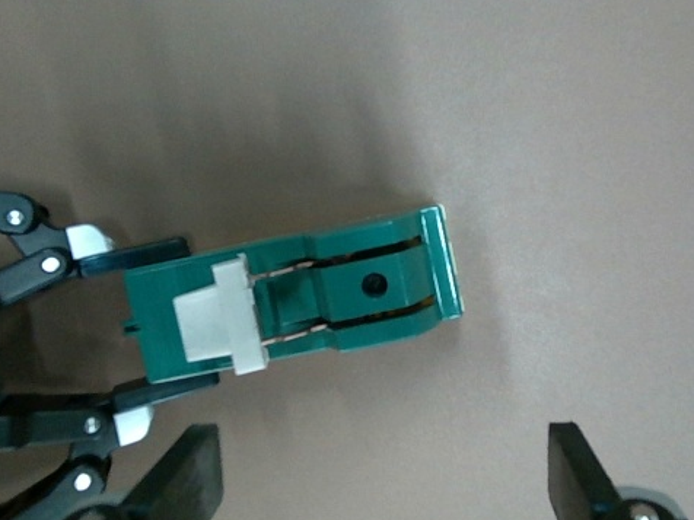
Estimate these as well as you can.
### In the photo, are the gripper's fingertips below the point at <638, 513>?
no

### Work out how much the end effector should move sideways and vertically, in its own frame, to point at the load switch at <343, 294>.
left by 15 mm and up by 37 mm

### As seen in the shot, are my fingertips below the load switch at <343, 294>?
yes

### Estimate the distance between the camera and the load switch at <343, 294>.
191 mm

